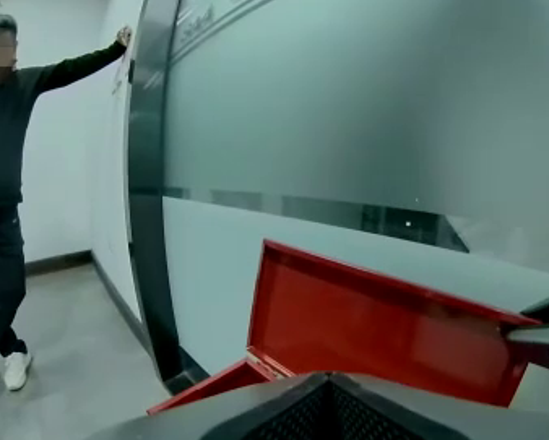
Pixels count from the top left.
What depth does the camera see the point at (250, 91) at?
0.486m or so.
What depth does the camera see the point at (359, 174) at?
0.332m or so.
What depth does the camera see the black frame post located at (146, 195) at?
0.822m or so.
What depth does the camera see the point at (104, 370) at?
0.974m or so.
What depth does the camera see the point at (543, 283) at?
0.168m or so.
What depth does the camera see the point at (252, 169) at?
0.496m or so.
